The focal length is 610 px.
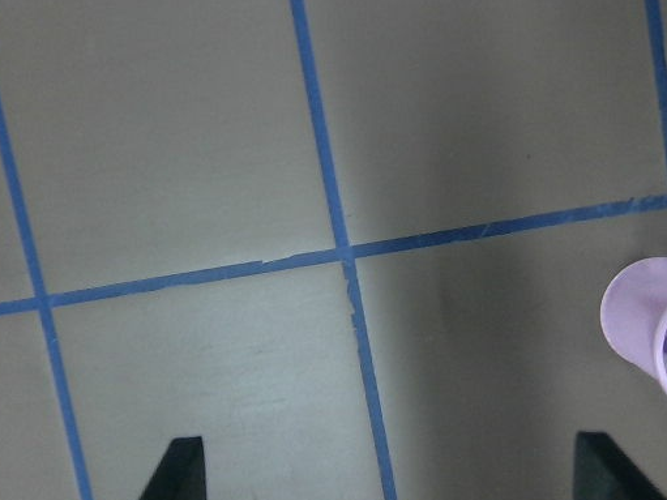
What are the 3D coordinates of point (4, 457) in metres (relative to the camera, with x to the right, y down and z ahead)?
(-0.265, 0.167, 0.494)

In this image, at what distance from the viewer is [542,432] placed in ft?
1.507

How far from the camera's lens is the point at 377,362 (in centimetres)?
46.2

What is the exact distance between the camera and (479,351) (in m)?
0.455

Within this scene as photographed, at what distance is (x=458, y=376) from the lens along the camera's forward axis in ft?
1.505

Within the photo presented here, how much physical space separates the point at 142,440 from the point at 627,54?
46.4 cm

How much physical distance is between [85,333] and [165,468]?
381 millimetres

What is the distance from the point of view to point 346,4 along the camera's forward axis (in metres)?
0.430

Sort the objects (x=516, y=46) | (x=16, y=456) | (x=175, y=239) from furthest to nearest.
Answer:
(x=16, y=456) → (x=175, y=239) → (x=516, y=46)

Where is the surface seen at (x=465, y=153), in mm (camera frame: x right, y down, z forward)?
(96, -70, 437)

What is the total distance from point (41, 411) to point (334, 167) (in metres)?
0.303

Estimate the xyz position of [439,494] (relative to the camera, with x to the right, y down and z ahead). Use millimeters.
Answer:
(81, 188, 472)

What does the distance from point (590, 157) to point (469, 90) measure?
9.9 cm

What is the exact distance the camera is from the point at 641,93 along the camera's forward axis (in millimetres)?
423

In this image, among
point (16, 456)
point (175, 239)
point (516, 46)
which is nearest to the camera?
point (516, 46)

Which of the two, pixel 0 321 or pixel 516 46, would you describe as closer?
pixel 516 46

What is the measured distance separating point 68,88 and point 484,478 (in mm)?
432

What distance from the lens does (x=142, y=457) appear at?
48.6 centimetres

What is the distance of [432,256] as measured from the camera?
448 millimetres

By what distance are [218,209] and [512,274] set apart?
22.4 cm

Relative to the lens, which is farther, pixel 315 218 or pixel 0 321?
pixel 0 321

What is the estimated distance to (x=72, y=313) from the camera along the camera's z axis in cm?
47.5

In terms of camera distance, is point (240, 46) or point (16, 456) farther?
point (16, 456)
